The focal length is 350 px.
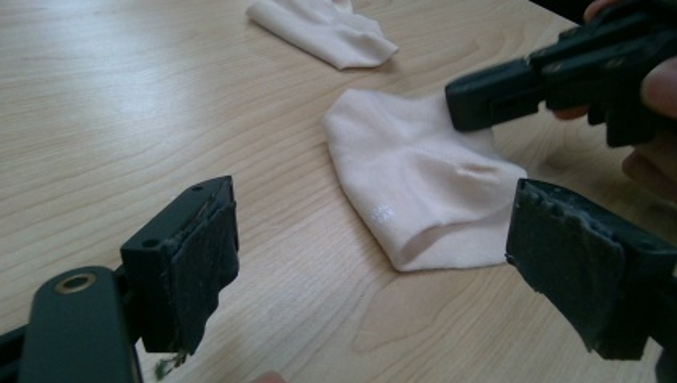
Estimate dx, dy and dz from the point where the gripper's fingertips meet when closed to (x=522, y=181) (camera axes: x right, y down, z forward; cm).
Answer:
(3.8, -1.0, -2.5)

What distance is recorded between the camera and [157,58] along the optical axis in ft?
0.691

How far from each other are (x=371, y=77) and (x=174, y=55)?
12.9 centimetres

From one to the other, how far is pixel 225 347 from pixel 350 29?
0.741 ft

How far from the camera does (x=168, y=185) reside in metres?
0.151

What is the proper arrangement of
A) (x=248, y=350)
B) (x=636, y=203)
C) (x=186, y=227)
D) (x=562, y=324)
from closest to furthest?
(x=186, y=227), (x=248, y=350), (x=562, y=324), (x=636, y=203)

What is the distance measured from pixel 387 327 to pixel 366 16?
10.97 inches

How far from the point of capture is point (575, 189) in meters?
0.205

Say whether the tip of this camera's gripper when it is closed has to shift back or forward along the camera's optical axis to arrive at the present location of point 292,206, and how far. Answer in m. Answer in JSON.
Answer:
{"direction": "forward", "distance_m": 0.043}

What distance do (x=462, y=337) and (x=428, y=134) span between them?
0.096 meters

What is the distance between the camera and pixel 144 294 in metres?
0.065

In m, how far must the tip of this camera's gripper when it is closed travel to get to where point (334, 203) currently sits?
0.051

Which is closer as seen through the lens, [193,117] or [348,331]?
[348,331]

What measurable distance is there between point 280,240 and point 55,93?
142 millimetres

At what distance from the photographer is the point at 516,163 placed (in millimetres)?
211

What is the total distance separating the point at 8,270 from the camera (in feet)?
0.382

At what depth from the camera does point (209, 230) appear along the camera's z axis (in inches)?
3.15

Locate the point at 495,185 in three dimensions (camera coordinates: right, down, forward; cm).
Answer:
(7.2, -0.3, 15.9)

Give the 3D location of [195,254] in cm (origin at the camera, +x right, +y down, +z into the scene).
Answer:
(-3.0, 1.3, 7.3)

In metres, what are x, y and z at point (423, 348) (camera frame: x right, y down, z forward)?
(0.031, 0.057, 0.126)

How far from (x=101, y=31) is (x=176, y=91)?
8.0cm

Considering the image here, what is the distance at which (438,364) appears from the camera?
12.3 cm

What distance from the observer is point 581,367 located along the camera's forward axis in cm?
13.3

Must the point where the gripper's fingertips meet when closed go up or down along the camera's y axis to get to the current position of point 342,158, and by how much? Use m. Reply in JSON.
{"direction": "up", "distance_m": 0.024}

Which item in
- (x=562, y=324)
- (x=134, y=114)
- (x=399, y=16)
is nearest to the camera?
(x=562, y=324)

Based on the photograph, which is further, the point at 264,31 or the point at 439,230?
the point at 264,31

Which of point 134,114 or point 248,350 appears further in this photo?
point 134,114
